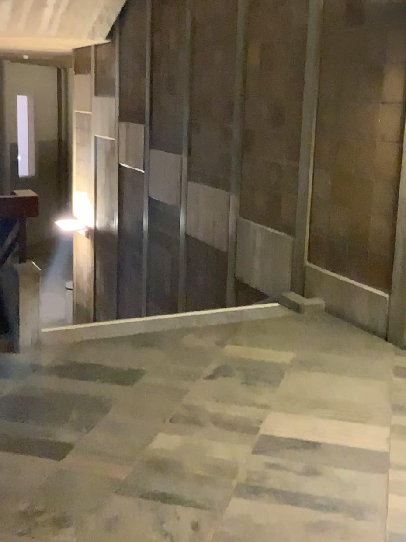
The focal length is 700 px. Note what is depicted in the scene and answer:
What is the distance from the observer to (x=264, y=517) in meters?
2.68

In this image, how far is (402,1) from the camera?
167 inches

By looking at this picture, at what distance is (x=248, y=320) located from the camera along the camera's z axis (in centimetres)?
497

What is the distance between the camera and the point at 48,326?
15.6 ft

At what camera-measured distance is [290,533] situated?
8.48 feet

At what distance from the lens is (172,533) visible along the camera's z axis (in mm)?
2579

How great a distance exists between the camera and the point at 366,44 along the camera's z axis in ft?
15.1

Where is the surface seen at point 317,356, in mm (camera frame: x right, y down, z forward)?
(704, 523, 4312)

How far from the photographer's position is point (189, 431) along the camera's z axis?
3.33 metres

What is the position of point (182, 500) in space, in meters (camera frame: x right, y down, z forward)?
(-0.08, 0.88, 2.78)

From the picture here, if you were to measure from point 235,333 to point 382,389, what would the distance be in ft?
3.81

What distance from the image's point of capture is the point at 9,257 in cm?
434

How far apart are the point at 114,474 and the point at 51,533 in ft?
1.40

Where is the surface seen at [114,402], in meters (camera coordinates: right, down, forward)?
(-0.45, 0.66, 3.61)
